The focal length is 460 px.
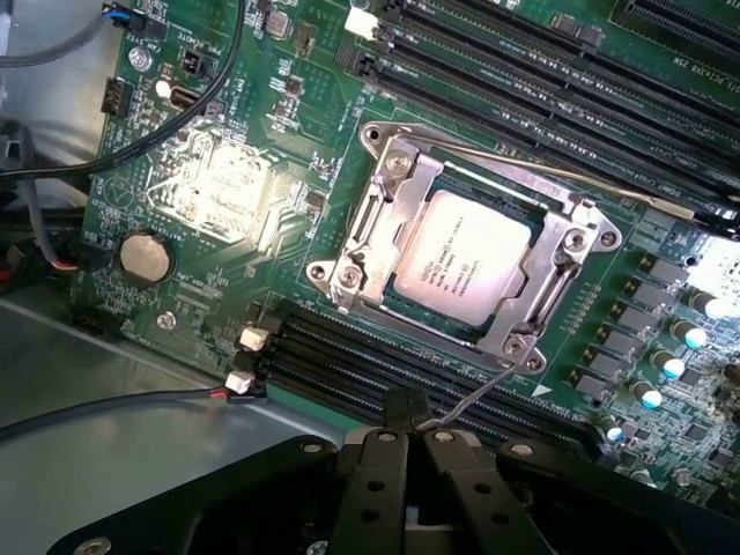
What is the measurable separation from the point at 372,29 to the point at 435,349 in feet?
0.389

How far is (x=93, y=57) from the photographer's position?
0.179 metres

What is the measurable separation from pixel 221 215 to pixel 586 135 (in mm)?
137

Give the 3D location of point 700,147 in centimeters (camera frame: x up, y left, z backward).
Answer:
(4.6, -11.3, -15.3)

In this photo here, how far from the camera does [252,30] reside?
0.158m

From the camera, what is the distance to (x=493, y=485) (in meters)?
0.086

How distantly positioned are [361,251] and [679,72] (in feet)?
0.406

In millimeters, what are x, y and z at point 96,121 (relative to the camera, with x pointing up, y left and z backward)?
(66, 113, -186)

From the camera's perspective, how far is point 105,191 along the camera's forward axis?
0.180 meters

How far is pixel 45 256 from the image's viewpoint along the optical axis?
0.158 metres

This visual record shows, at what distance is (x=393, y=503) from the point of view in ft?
0.267

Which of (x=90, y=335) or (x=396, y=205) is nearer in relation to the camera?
(x=396, y=205)

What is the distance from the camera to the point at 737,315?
17.2cm

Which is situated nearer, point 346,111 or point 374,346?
point 346,111

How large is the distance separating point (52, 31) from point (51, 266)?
94 mm

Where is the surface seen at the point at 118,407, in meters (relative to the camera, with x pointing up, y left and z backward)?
(-0.046, 0.092, -0.165)

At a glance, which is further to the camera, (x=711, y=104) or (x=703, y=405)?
(x=703, y=405)

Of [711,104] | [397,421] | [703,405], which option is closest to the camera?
[397,421]

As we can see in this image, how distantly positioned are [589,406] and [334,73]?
165mm

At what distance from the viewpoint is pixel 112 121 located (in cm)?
17.2

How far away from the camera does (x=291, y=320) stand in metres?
0.184

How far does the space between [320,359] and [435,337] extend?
4.8cm

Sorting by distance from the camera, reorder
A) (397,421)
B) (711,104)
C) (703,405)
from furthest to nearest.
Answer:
(703,405)
(711,104)
(397,421)
